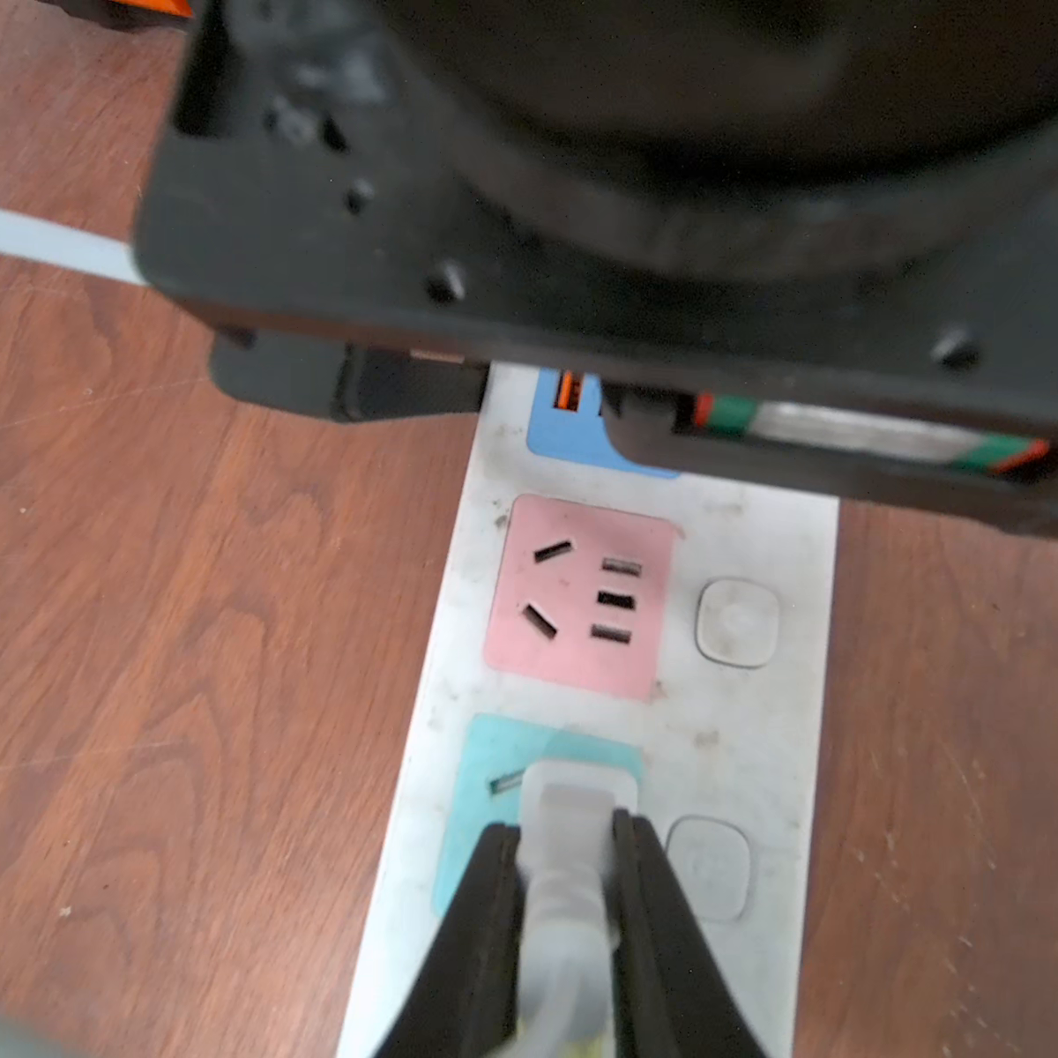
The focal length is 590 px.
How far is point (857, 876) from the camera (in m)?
0.133
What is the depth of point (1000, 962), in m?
0.128
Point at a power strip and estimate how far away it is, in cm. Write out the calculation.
Location: (713, 729)
Endpoints: (414, 708), (814, 793)
Apparent size = √((814 - 414)² + (793 - 708)²) = 409 px
True size ≈ 7.8 cm
Distance = focal length · true size / apparent size = 590 · 7.8 / 409 = 11.3 cm
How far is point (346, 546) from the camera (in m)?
0.160
